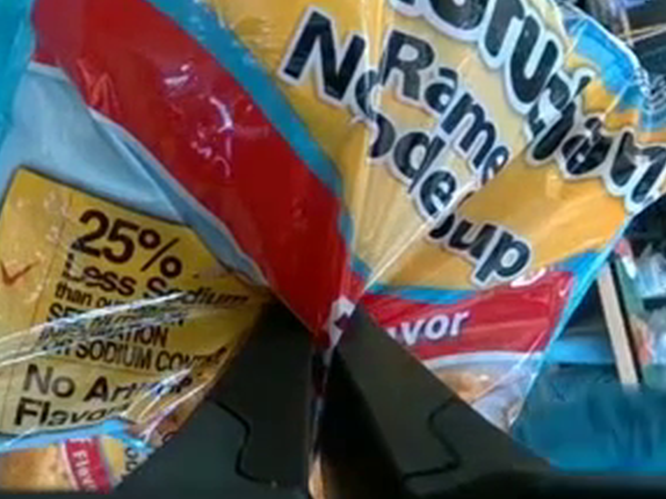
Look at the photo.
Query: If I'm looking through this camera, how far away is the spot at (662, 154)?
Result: About 137 mm
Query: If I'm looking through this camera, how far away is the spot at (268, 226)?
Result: About 98 mm
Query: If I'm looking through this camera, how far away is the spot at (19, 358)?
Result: About 100 mm
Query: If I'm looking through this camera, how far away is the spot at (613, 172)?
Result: About 133 mm
